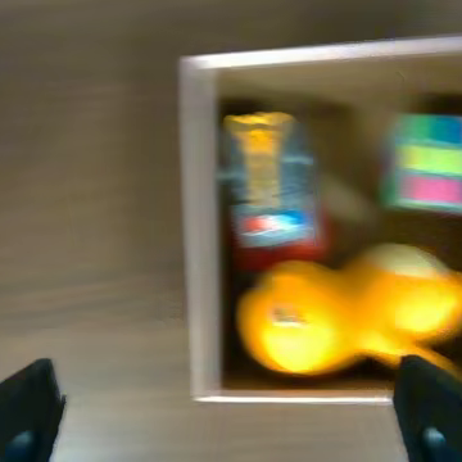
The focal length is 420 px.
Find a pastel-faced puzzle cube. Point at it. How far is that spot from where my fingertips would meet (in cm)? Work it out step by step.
Where the fingertips would meet: pixel (228, 379), depth ≈ 9.5 cm
Pastel-faced puzzle cube: pixel (445, 177), depth ≈ 25.2 cm
Ahead = object depth - fingertip depth = 25.2 - 9.5 = 15.7 cm
Right of the fingertips ≈ 13.0 cm
Down from the fingertips ≈ -6.7 cm
Distance = √(ahead² + right² + down²) = √(15.7² + 13.0² + (-6.7)²) = 21.5 cm
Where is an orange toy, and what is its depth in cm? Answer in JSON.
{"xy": [326, 318], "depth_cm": 21.9}
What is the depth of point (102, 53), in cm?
34.4
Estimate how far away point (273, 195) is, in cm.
24.7
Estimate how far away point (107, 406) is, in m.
0.325
